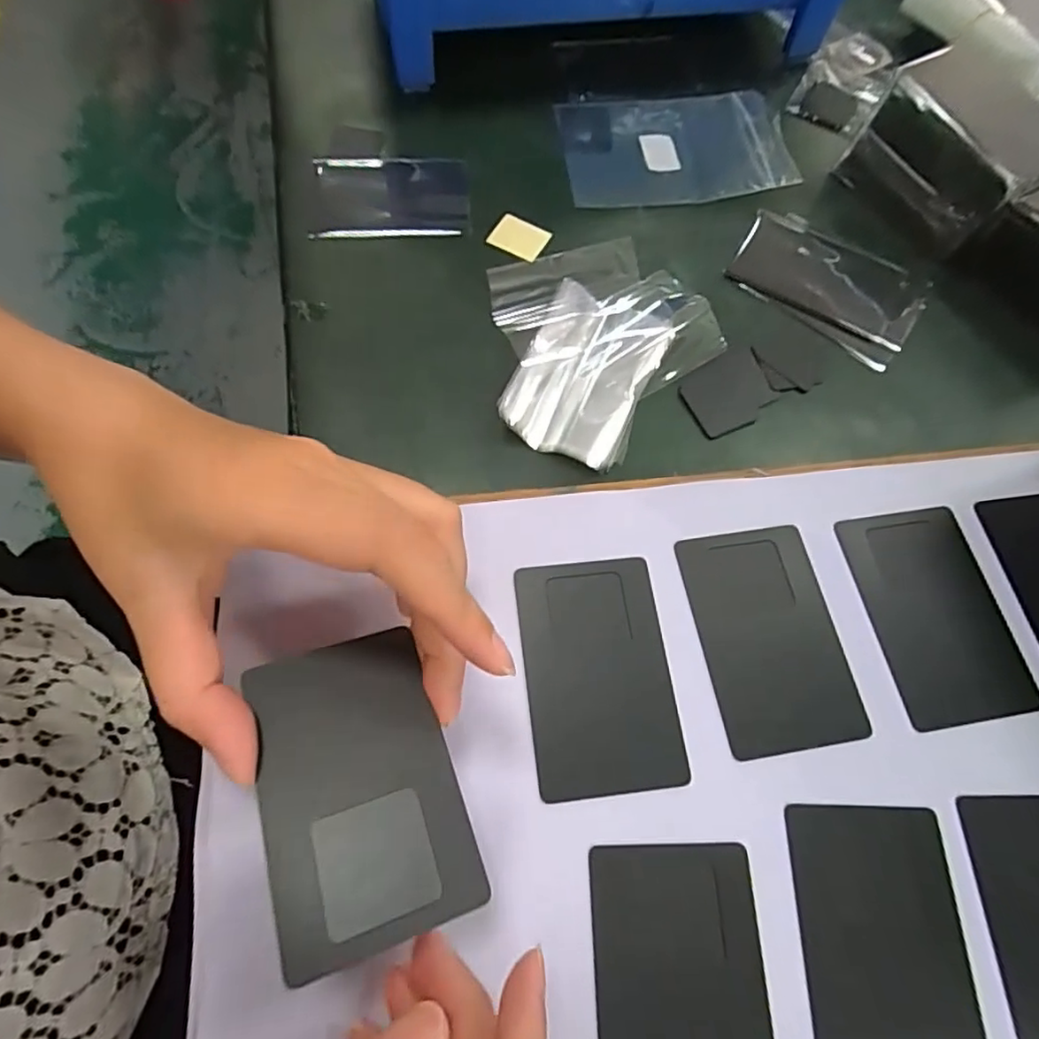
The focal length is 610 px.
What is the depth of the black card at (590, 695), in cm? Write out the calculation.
Edge pixels: (587, 562), (616, 794)
Physical size ≈ 8.8 cm
Apparent size = √((616 − 587)² + (794 − 562)²) = 234 px
Depth = focal length × physical size ÷ apparent size = 610 × 8.8 ÷ 234 = 22.9 cm
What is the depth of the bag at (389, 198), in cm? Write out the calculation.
Edge pixels: (312, 198), (469, 198)
Physical size ≈ 8.8 cm
Apparent size = 469 − 312 = 157 px
Depth = focal length × physical size ÷ apparent size = 610 × 8.8 ÷ 157 = 34.2 cm
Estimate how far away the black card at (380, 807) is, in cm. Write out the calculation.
Edge pixels: (290, 656), (381, 954)
Physical size ≈ 9.0 cm
Apparent size = √((381 − 290)² + (954 − 656)²) = 312 px
Depth = focal length × physical size ÷ apparent size = 610 × 9.0 ÷ 312 = 17.6 cm
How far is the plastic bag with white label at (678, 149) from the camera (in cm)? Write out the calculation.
Edge pixels: (563, 158), (785, 143)
Physical size ≈ 13.4 cm
Apparent size = √((785 − 563)² + (158 − 143)²) = 223 px
Depth = focal length × physical size ÷ apparent size = 610 × 13.4 ÷ 223 = 36.7 cm
